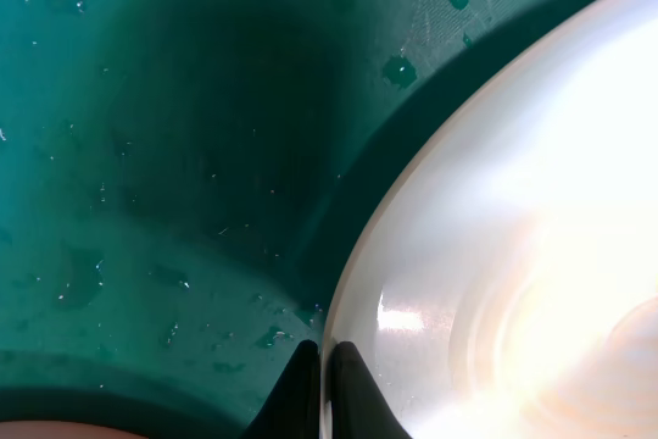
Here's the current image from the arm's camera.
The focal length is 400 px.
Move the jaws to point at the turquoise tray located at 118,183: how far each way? You'd go 50 millimeters to the left and 38 millimeters up.
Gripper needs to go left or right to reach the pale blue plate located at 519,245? Right for the pale blue plate located at 519,245.
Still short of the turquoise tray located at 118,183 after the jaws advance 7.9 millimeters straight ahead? yes
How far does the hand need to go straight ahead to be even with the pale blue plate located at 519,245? It's 13 millimeters.
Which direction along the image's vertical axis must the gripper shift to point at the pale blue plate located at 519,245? Camera frame says up.
